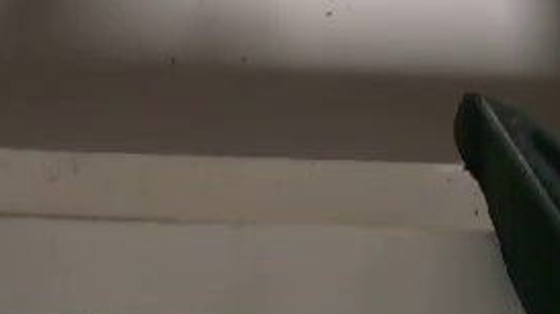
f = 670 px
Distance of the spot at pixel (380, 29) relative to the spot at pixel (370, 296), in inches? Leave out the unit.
8.3
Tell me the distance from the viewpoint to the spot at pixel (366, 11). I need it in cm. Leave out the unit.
32.6
